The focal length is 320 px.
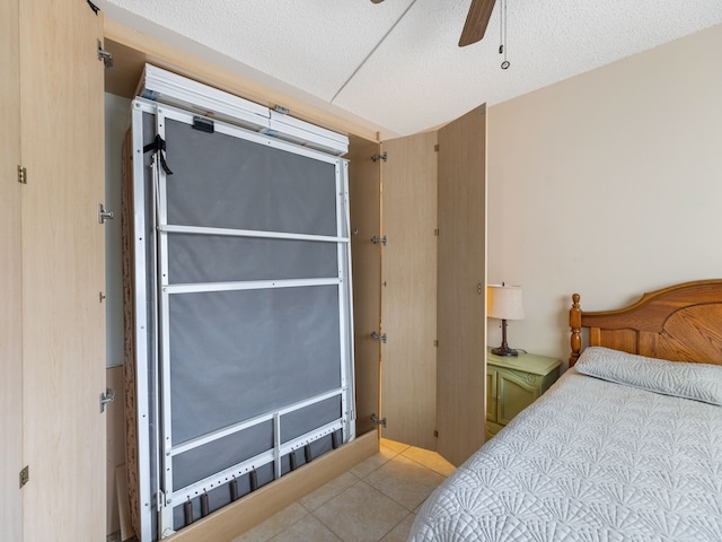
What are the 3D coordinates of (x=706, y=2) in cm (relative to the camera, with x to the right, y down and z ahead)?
(180, -140, 165)

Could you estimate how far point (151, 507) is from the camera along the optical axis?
1394 millimetres

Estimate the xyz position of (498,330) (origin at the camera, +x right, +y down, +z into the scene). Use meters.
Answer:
(1.13, 0.49, 2.62)

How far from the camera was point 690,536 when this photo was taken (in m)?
0.77

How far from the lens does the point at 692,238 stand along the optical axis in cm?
185

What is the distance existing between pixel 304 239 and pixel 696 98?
8.03 ft

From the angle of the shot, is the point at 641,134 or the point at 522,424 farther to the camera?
the point at 641,134

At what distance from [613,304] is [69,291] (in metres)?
2.84

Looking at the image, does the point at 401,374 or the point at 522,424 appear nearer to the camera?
the point at 522,424

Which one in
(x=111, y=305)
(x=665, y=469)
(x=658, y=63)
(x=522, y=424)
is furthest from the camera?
(x=658, y=63)

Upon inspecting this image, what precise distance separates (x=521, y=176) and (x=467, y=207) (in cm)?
82

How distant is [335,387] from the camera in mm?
2145

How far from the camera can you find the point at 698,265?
1839mm

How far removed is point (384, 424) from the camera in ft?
7.99

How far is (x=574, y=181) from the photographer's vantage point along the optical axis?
7.33ft

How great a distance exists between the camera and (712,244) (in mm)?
1796

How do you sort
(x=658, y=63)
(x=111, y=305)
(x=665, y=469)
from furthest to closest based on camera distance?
(x=658, y=63), (x=111, y=305), (x=665, y=469)

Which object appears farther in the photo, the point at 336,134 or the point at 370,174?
the point at 370,174

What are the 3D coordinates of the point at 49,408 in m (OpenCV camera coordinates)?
(-0.91, 0.40, 0.92)

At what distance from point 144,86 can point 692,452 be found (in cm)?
259

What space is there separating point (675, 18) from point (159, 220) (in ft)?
9.50

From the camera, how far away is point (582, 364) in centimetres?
194

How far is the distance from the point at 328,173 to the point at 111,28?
1.21 m
